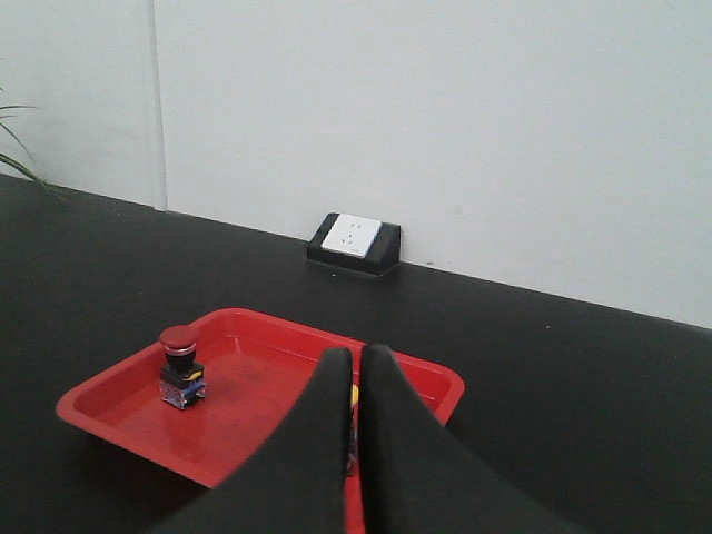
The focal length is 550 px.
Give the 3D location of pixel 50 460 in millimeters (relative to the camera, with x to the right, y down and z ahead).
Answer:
(-265, 183, 483)

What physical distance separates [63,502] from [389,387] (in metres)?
0.452

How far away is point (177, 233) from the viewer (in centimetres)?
108.1

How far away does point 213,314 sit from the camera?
69.2 centimetres

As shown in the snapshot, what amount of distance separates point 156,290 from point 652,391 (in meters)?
0.673

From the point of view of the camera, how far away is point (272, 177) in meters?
1.081

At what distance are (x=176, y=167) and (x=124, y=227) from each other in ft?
0.579

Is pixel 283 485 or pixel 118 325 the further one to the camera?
pixel 118 325

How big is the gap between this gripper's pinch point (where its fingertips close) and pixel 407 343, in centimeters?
60.3

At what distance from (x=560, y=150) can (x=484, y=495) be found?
832 millimetres

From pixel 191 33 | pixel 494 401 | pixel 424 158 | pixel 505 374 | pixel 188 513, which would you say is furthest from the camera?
pixel 191 33

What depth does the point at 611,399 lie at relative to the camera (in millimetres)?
616

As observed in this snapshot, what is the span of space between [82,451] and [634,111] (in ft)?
2.556

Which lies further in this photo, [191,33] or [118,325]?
[191,33]

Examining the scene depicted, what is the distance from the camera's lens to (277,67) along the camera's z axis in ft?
3.289

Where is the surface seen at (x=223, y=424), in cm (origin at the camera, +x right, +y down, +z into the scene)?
(-12.7, 16.9, 53.3)

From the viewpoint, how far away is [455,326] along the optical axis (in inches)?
30.06

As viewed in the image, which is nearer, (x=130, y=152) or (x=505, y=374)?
(x=505, y=374)

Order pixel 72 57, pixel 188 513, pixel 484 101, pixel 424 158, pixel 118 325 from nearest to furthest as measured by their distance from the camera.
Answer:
pixel 188 513 < pixel 118 325 < pixel 484 101 < pixel 424 158 < pixel 72 57

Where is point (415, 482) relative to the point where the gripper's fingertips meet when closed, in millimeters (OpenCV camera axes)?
(7, -1, -51)

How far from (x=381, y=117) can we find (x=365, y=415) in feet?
2.874

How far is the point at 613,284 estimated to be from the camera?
845 mm

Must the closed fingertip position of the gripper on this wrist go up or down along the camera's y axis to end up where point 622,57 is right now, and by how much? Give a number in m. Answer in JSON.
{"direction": "up", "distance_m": 0.292}

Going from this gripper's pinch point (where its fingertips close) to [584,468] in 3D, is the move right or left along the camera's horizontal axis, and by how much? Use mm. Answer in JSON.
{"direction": "right", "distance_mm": 209}

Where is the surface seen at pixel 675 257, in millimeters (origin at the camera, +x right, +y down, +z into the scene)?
(459, 12, 797)

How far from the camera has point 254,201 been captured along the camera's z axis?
111.9cm

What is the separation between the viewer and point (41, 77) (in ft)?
4.267
